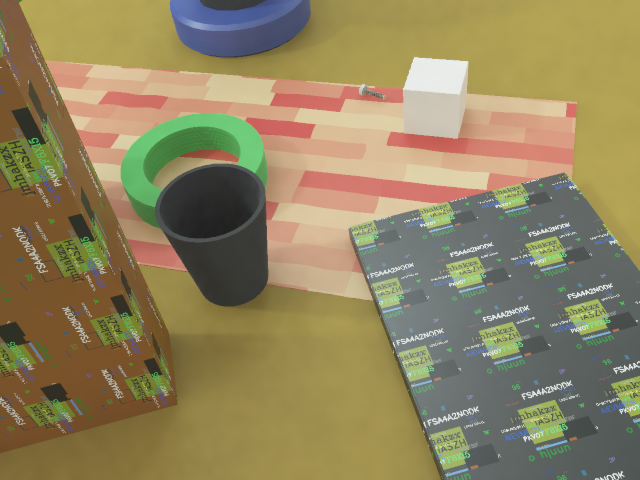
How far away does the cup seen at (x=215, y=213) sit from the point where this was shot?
47.3 cm
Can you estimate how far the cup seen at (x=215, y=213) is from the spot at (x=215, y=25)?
25.4 cm
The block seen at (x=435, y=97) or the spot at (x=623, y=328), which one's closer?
The spot at (x=623, y=328)
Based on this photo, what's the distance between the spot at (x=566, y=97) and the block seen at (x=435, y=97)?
12.5 cm
